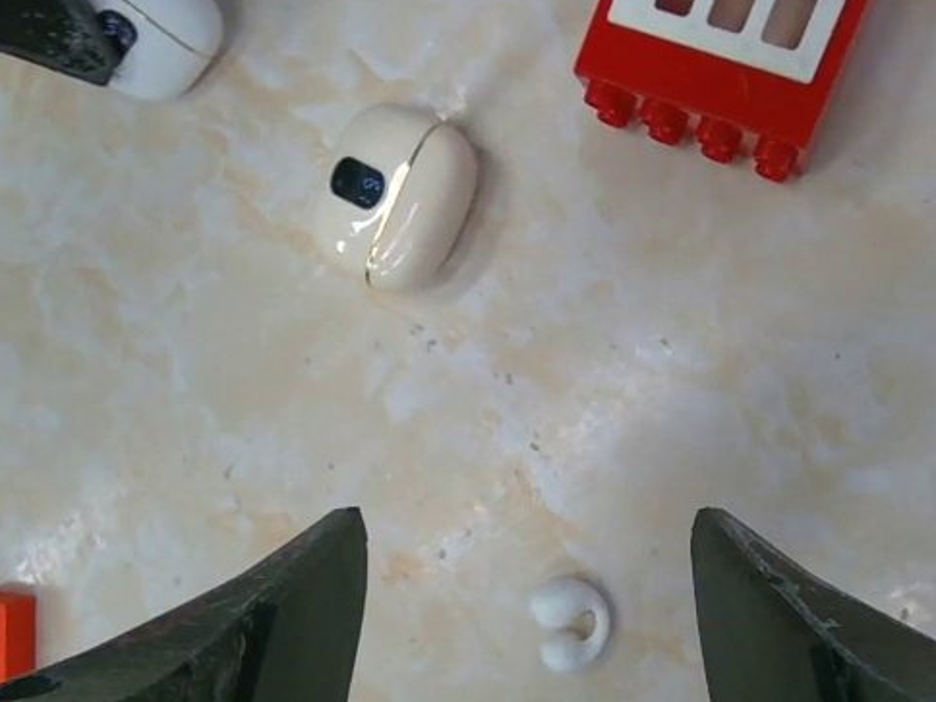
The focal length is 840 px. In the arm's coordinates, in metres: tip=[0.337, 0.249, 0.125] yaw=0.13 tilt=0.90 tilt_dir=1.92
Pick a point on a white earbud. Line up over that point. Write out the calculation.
White earbud: pixel (565, 602)
Where the gripper would land: (627, 478)
Error right in the picture ≈ -0.017 m
Error up in the picture ≈ -0.037 m
Picture right, in the arm's axes = (cos(yaw), sin(yaw)) = (cos(0.13), sin(0.13)) = (0.992, 0.130)
Picture up, in the arm's axes = (-sin(yaw), cos(yaw)) = (-0.130, 0.992)
Move = error right * picture right + error up * picture up = -0.017 * (0.992, 0.130) + (-0.037) * (-0.130, 0.992) = (-0.012, -0.039) m
Goal = tip + move = (0.337, 0.249) + (-0.012, -0.039) = (0.325, 0.210) m
Distance to move = sqrt((-0.012)^2 + (-0.039)^2) = 0.041 m
Already lined up (within 0.02 m)? 0.041 >= 0.02, so no
